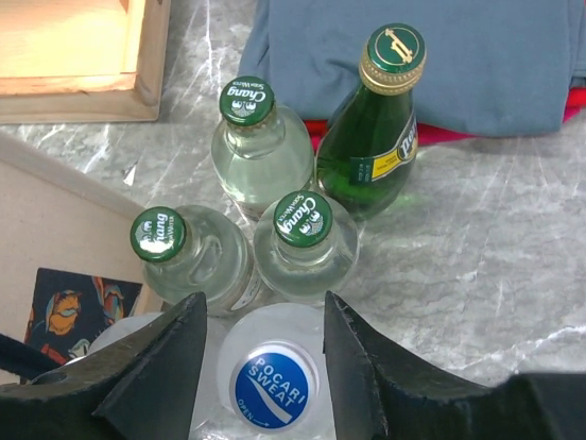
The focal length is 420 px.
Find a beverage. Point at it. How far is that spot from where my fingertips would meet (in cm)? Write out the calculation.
Where the fingertips would meet: at (262, 304), depth: about 14.9 cm
Beverage: at (261, 146), depth: about 22.5 cm
Forward = object depth - fingertip depth = 22.5 - 14.9 = 7.6 cm
Right of the fingertips: about -0.3 cm
Down from the fingertips: about -7.6 cm
Distance = sqrt(forward^2 + right^2 + down^2) = sqrt(7.6^2 + (-0.3)^2 + (-7.6)^2) = 10.8 cm
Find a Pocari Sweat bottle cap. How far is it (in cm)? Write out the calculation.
Pixel: (273, 383)
Opposite edges: (252, 428), (294, 344)
Apparent size = sqrt((294 - 252)^2 + (428 - 344)^2) = 94 px
True size: about 3.1 cm
Distance from the camera = focal length * true size / apparent size = 420 * 3.1 / 94 = 13.9 cm
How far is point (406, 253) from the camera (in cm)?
34.8
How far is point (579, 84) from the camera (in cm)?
31.9
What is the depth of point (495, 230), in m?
0.345
